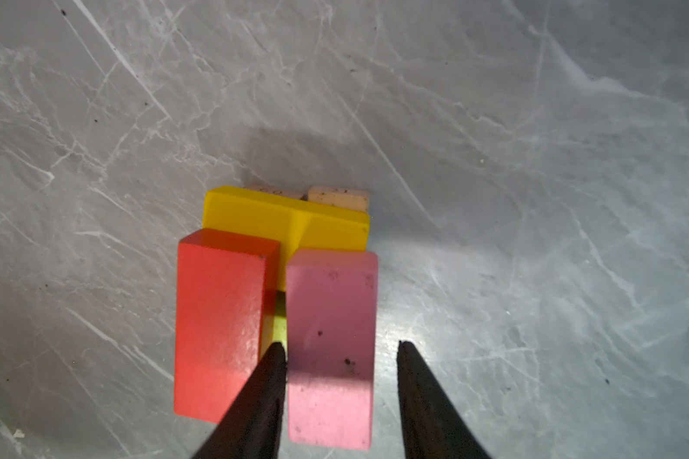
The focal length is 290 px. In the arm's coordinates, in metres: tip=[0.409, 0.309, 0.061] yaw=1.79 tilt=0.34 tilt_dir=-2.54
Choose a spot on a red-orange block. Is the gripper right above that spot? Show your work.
Red-orange block: pixel (227, 264)
Spot straight below the gripper: (338, 358)
Gap right in the picture ≈ -0.035 m
Gap up in the picture ≈ 0.028 m
Picture right, in the arm's axes = (cos(yaw), sin(yaw)) = (cos(1.79), sin(1.79)) = (-0.217, 0.976)
Picture up, in the arm's axes = (-sin(yaw), cos(yaw)) = (-0.976, -0.217)
Move = gap right · picture right + gap up · picture up = -0.035 · (-0.217, 0.976) + 0.028 · (-0.976, -0.217) = (-0.020, -0.040) m
Goal = tip + move = (0.409, 0.309) + (-0.020, -0.040) = (0.389, 0.269) m
Length of the move = √((-0.020)² + (-0.040)²) = 0.045 m
Lined up (within 0.02 m)? 0.045 ≥ 0.02, so no
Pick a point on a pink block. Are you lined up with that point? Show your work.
Pink block: pixel (331, 279)
Spot straight below the gripper: (338, 358)
Gap right in the picture ≈ -0.002 m
Gap up in the picture ≈ 0.025 m
Picture right, in the arm's axes = (cos(yaw), sin(yaw)) = (cos(1.79), sin(1.79)) = (-0.217, 0.976)
Picture up, in the arm's axes = (-sin(yaw), cos(yaw)) = (-0.976, -0.217)
Move = gap right · picture right + gap up · picture up = -0.002 · (-0.217, 0.976) + 0.025 · (-0.976, -0.217) = (-0.024, -0.007) m
Goal = tip + move = (0.409, 0.309) + (-0.024, -0.007) = (0.385, 0.302) m
Length of the move = √((-0.024)² + (-0.007)²) = 0.025 m
Lined up (within 0.02 m)? 0.025 ≥ 0.02, so no
